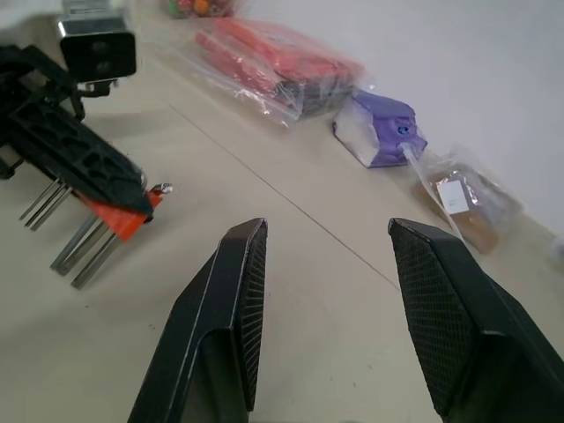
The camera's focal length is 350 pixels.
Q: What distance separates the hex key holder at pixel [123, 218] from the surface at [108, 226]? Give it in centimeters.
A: Straight line: 1.3 cm.
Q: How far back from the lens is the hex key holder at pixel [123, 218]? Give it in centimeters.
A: Roughly 16.8 cm from the viewpoint.
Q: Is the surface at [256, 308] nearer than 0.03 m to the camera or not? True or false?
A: False
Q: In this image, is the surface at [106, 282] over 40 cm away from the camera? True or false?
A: False
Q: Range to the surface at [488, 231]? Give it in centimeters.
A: Roughly 44.7 cm from the viewpoint.
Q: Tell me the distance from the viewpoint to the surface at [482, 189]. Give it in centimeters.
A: I'd estimate 46.9 cm.
